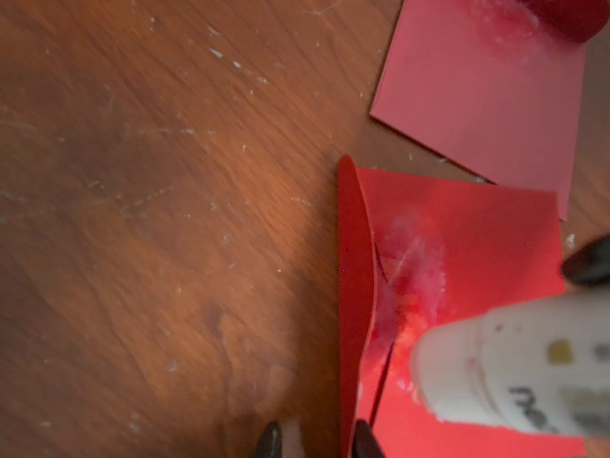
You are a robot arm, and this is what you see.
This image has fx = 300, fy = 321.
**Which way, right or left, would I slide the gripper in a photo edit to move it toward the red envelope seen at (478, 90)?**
right

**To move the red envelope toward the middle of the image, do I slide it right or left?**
left

